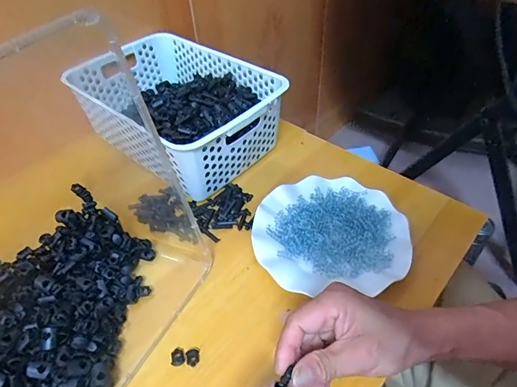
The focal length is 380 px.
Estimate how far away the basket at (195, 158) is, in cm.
59.5
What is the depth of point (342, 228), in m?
0.452
